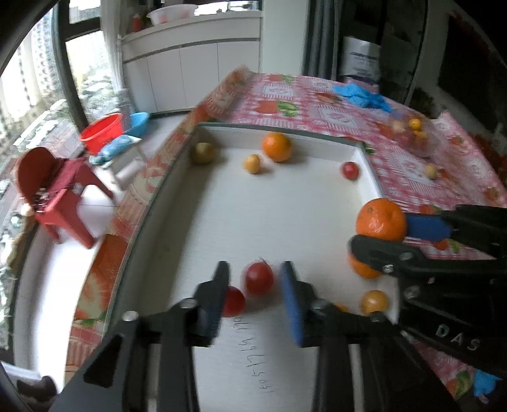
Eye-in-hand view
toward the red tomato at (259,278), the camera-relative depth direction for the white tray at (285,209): closer
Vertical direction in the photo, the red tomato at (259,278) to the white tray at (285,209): up.
